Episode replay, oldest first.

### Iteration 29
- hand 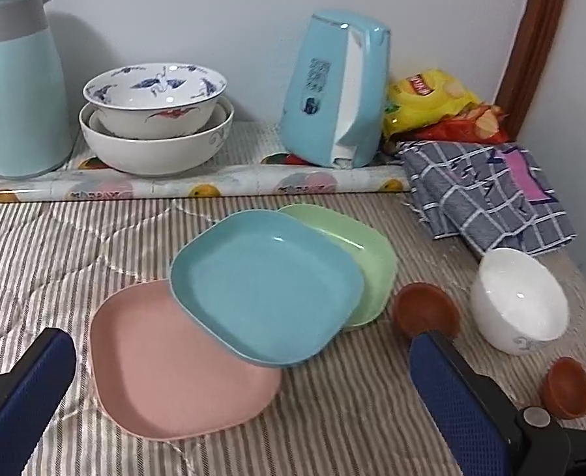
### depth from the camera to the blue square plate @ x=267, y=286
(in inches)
Roughly 13.6 inches

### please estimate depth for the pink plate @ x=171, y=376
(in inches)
Roughly 11.9 inches

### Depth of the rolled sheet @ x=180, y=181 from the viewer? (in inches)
Roughly 17.8 inches


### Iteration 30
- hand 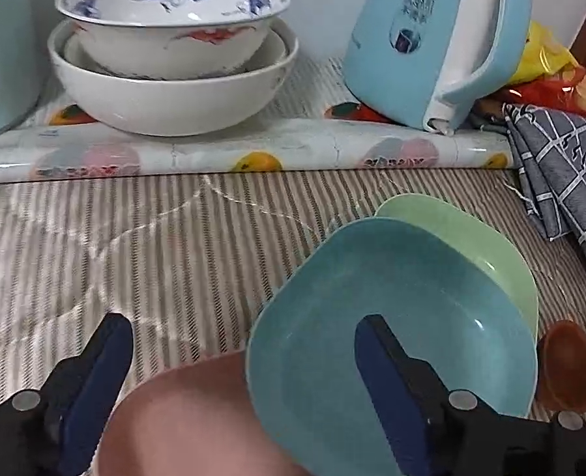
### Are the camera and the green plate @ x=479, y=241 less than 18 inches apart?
Yes

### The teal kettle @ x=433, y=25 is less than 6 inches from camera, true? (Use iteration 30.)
No

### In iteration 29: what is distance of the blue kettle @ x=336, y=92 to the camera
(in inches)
Roughly 18.8 inches

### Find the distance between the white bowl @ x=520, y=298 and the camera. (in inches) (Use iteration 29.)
Roughly 16.0 inches

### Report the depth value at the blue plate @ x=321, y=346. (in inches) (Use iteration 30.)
Roughly 7.4 inches

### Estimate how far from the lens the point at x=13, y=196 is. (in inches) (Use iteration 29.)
Roughly 15.4 inches

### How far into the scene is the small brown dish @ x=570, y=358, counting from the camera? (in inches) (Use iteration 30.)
Roughly 9.8 inches

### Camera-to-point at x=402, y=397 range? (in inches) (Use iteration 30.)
Roughly 3.3 inches

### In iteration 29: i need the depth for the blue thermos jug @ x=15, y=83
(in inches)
Roughly 13.9 inches

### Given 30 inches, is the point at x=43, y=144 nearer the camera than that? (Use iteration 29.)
Yes

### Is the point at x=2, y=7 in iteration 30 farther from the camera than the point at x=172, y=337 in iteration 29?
No

